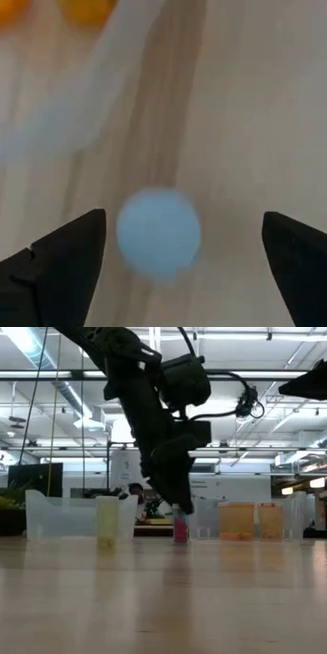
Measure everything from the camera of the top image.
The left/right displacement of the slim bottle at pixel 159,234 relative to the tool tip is 0.4 inches to the left.
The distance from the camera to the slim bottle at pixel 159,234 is 4.0 inches.
